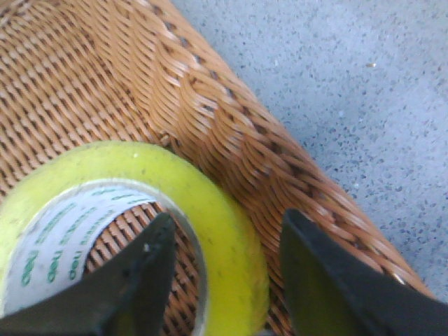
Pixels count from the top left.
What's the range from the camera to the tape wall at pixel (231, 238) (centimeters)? approx. 12 cm
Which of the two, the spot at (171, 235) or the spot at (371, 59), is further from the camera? the spot at (371, 59)
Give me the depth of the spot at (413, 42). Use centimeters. approx. 22 cm
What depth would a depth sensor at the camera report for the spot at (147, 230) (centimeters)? approx. 9 cm
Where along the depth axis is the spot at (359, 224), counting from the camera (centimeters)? approx. 12 cm
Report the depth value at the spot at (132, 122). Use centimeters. approx. 21 cm
